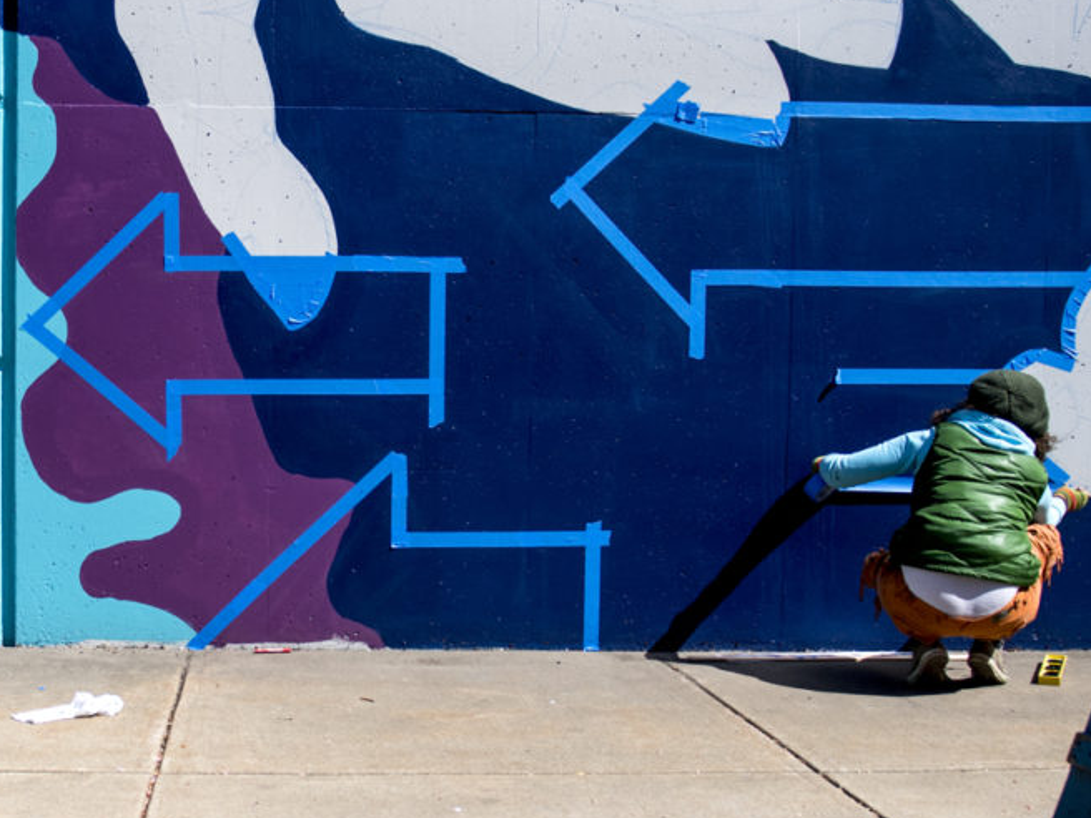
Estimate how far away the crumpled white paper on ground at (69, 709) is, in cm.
543.8
